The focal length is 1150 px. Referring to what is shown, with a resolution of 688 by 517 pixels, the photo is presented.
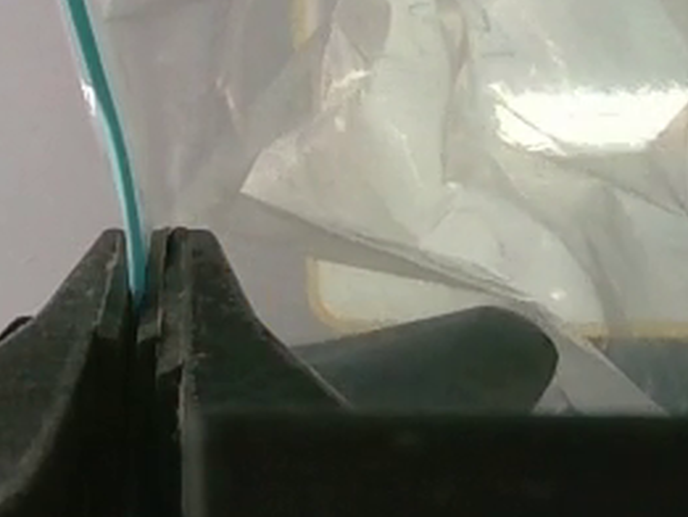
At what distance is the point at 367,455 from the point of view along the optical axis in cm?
3.7

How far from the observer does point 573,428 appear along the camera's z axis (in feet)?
0.120

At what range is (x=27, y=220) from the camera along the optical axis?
1.957 ft

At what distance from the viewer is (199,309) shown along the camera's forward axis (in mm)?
111

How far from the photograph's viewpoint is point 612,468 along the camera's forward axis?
0.036 m

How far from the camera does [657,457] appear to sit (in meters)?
0.036

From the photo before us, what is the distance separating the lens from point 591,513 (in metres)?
0.035

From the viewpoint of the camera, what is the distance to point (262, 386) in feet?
0.303
